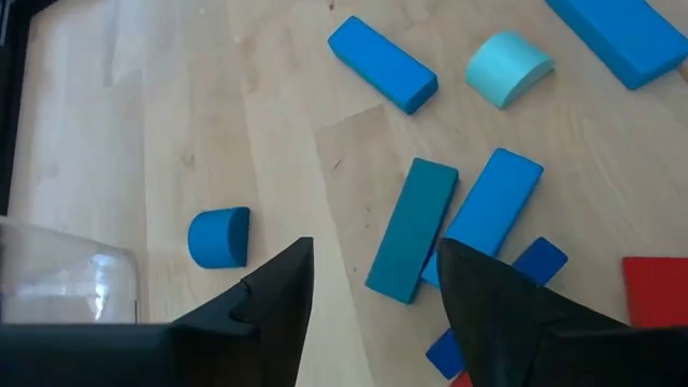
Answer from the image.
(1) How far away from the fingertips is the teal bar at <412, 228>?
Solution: 7.1 centimetres
